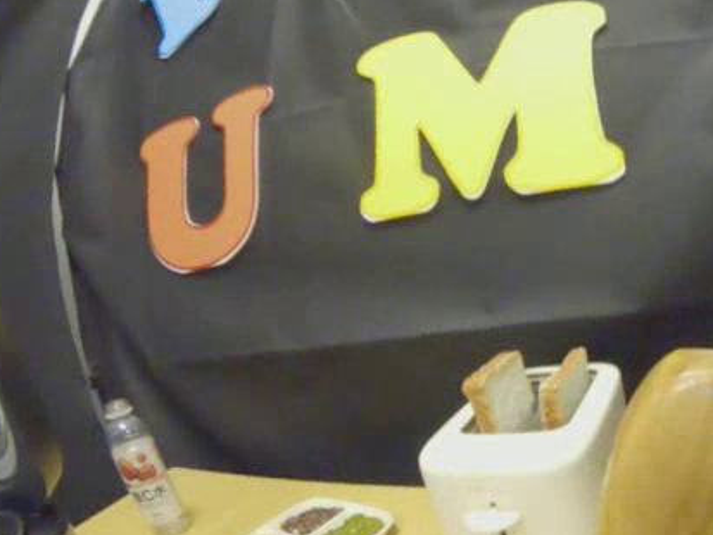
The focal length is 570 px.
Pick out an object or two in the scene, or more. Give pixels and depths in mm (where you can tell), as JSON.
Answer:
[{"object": "wooden spoon", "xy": [687, 475], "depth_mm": 69}, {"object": "white toaster", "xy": [525, 492], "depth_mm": 304}, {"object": "small bottle", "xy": [142, 465]}]

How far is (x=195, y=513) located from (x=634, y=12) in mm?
933

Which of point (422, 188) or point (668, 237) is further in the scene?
point (422, 188)

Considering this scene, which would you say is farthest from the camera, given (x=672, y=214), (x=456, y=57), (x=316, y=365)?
(x=316, y=365)

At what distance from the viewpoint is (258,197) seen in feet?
2.783

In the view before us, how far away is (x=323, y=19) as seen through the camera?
2.658 ft

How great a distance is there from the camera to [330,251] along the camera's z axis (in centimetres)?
78.7

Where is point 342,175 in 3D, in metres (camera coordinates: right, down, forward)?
(-0.027, -0.143, 0.779)

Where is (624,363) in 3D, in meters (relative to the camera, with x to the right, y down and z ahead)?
(0.317, 0.130, 0.599)

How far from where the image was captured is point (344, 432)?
79.3 cm

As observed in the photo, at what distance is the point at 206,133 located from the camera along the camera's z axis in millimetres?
911

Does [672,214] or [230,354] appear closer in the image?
[672,214]

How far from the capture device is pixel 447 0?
71.3 centimetres

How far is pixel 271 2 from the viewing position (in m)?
0.861

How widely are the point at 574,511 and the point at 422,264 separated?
46.2 cm

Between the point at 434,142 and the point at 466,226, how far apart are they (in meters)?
0.137

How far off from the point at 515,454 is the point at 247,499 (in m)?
0.517

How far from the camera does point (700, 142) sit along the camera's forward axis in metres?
0.541
